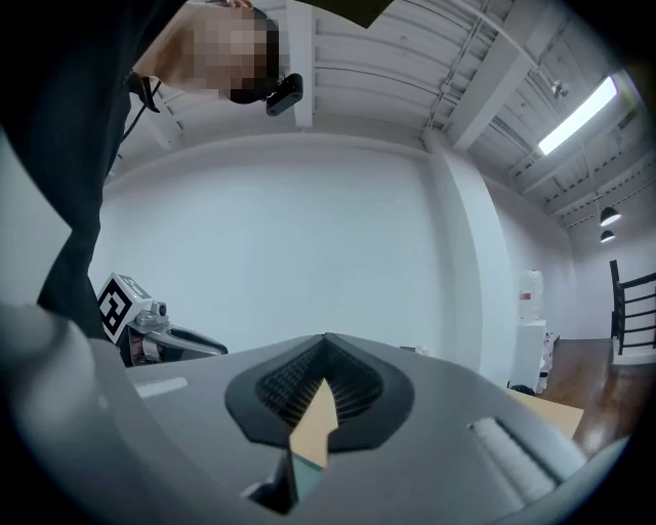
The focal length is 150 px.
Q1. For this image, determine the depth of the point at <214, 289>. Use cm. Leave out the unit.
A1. 95.3

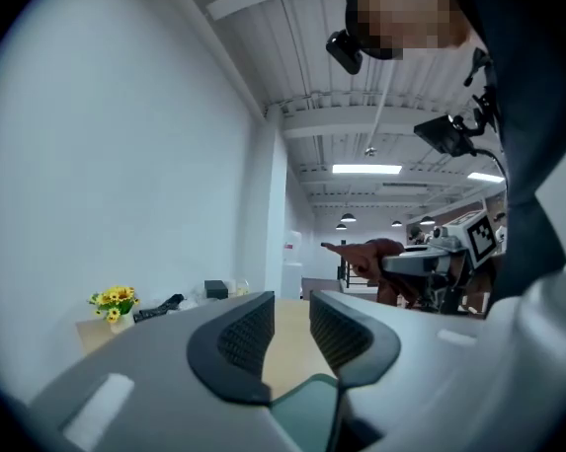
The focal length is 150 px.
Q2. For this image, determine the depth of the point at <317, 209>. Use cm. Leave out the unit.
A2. 487.9

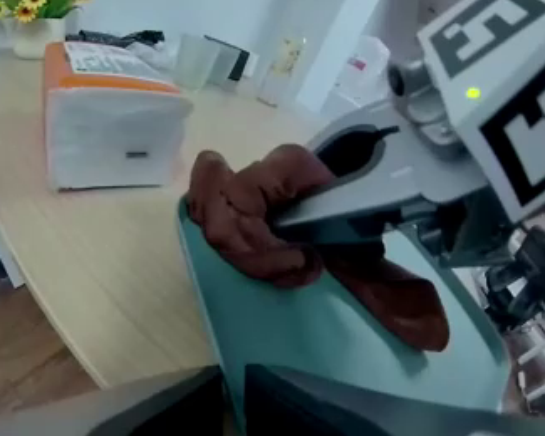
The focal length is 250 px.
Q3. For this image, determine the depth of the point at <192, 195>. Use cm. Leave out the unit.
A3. 16.5

